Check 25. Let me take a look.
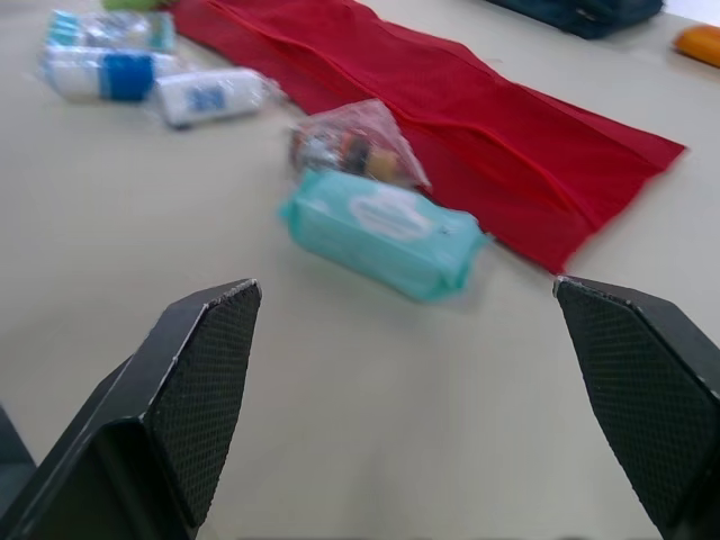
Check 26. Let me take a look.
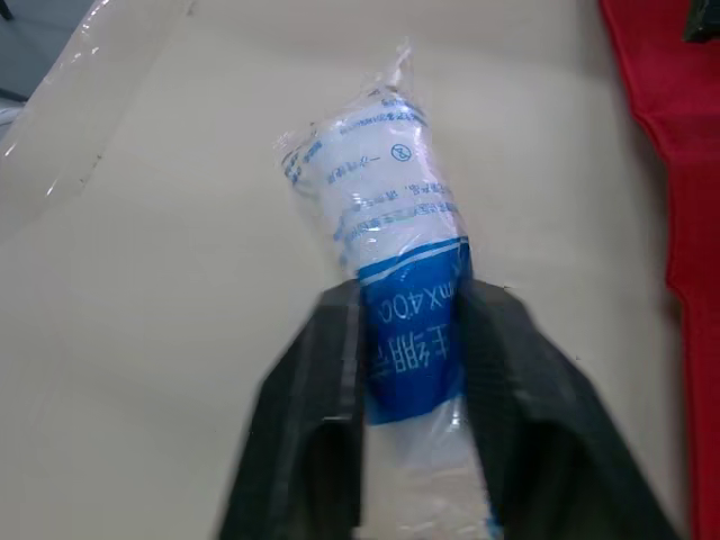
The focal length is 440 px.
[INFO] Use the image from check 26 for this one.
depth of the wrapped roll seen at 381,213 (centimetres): 9.8
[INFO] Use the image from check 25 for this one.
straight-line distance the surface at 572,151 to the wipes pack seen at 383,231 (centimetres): 16.3
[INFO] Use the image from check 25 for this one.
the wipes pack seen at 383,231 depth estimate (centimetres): 20.1
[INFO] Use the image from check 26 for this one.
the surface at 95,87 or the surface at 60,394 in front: surface at 60,394
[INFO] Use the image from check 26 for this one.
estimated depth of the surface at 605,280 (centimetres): 11.5
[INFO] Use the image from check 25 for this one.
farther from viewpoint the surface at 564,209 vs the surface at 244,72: surface at 244,72
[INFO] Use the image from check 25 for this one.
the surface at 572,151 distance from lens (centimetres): 28.3
